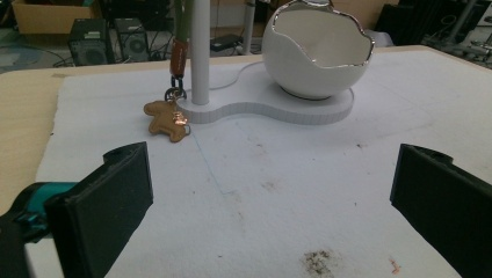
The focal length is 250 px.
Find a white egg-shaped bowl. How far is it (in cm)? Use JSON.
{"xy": [317, 44], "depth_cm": 36.6}
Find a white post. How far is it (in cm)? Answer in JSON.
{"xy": [200, 19], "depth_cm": 23.7}
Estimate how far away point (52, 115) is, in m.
0.300
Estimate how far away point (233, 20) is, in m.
1.923
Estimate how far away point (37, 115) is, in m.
0.298
